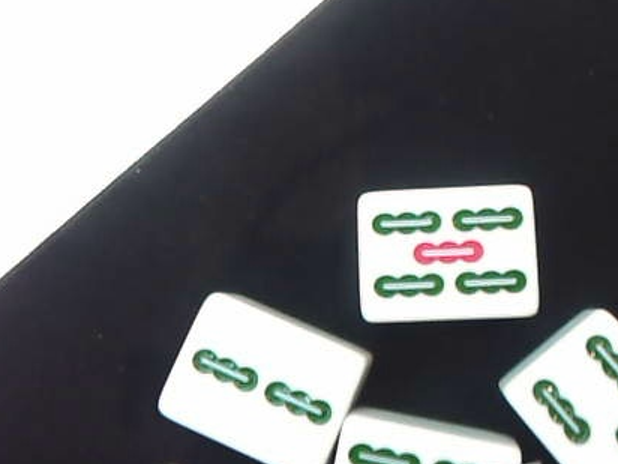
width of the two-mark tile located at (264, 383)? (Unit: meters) Approx. 0.044 meters.
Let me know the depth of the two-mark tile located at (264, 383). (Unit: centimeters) Approx. 16.7 centimeters.
